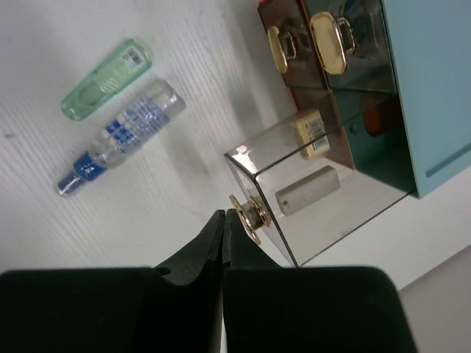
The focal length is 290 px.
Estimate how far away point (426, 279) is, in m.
0.490
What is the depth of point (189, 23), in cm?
25.4
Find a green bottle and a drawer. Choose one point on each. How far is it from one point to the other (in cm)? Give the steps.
Green bottle: pixel (107, 79), depth ≈ 24.1 cm
Drawer: pixel (324, 198), depth ≈ 24.5 cm
Gap in the image plane ≈ 20.7 cm
Depth gap = 24.5 - 24.1 = 0.4 cm
Distance = √(gap in the image plane² + depth gap²) = √(20.7² + 0.4²) = 20.7 cm
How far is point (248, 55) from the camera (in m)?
0.279
